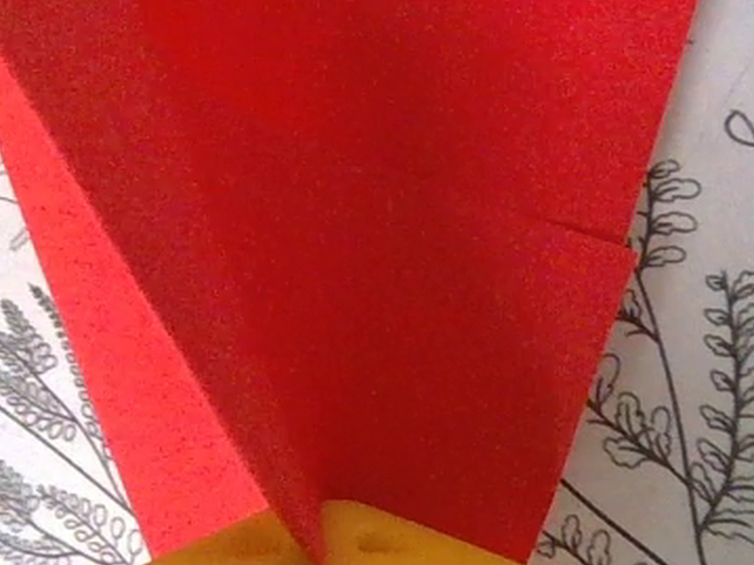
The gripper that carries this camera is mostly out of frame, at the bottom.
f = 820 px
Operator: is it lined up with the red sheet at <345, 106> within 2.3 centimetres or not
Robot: no
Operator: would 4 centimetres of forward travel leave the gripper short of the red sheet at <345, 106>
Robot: no
